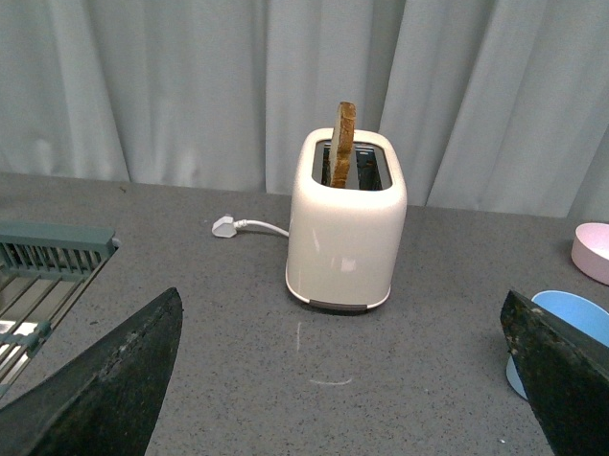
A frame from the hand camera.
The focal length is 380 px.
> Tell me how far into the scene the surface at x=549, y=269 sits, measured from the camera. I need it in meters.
About 0.585 m
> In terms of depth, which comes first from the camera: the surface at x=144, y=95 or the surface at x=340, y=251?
The surface at x=340, y=251
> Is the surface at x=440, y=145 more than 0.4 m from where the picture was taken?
Yes
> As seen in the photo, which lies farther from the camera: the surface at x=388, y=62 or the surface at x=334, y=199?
The surface at x=388, y=62
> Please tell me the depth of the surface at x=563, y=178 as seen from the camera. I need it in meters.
About 0.677 m
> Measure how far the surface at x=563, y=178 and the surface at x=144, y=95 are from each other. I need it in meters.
About 0.757 m
